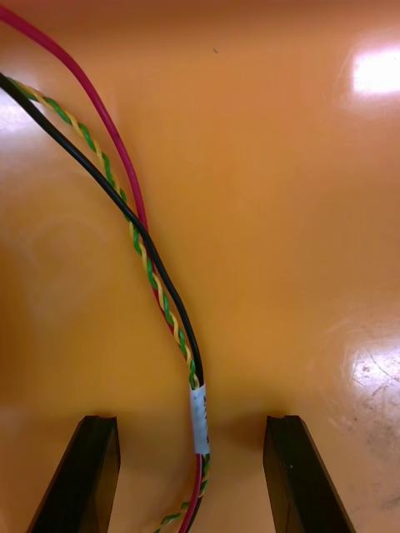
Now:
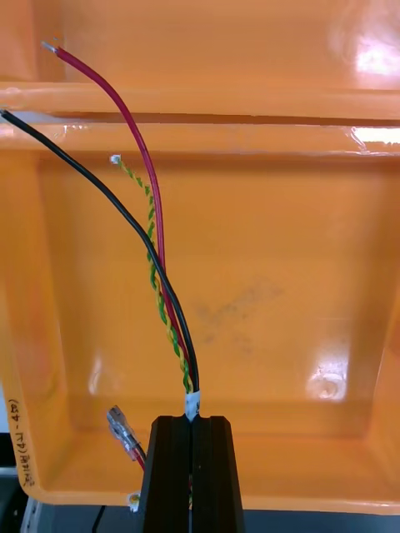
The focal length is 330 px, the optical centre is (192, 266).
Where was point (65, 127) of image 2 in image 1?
out of view
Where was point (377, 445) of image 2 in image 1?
out of view
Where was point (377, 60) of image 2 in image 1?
out of view
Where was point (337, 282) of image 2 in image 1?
out of view
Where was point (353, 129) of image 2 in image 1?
out of view
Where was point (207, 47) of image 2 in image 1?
out of view
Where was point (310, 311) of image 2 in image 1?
out of view
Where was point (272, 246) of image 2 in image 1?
out of view
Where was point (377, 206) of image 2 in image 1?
out of view
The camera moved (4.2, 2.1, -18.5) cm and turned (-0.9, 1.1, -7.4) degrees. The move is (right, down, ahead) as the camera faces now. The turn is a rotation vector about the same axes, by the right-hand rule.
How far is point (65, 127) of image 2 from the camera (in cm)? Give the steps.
Match in image 1: out of view, so can't triangulate
Depth ≈ 18.7 cm
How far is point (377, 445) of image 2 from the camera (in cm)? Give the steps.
Match in image 1: out of view, so can't triangulate
Depth ≈ 31.1 cm
